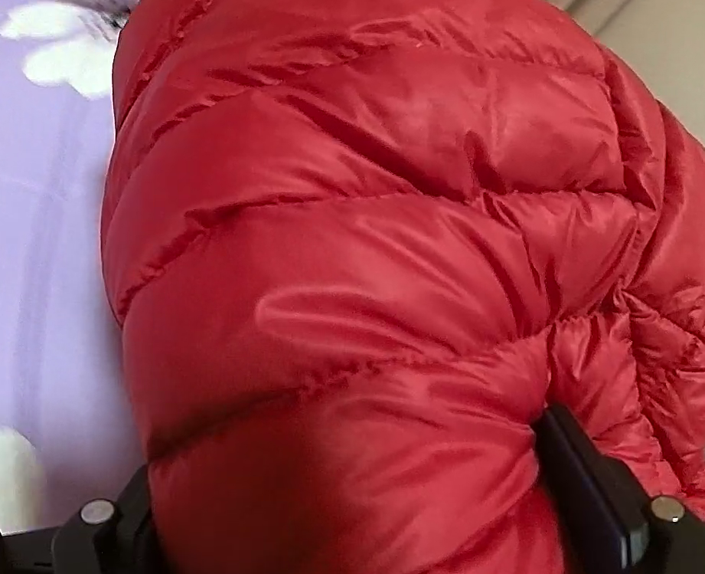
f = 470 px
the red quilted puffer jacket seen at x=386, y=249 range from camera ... 8 centimeters.
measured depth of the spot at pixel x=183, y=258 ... 8 centimeters.
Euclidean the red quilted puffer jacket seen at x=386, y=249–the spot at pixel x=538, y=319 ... 4 centimeters.
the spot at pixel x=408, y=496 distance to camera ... 6 centimeters.
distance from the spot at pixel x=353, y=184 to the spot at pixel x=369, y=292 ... 2 centimeters.
